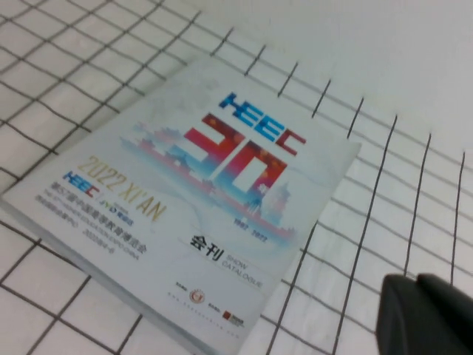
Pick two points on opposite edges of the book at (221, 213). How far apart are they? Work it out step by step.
True size ≈ 21.4 cm
Endpoints: (93, 132), (294, 260)
Apparent size = √((294 - 93)² + (260 - 132)²) = 238 px
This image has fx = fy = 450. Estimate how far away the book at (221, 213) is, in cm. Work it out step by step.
Distance from the camera = focal length · true size / apparent size = 450 · 21.4 / 238 = 40.5 cm
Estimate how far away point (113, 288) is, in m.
0.334
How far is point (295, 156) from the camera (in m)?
0.477
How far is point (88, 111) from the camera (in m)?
0.444
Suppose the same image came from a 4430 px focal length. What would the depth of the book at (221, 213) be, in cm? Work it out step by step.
Distance from the camera = focal length · true size / apparent size = 4430 · 21.4 / 238 = 398.3 cm
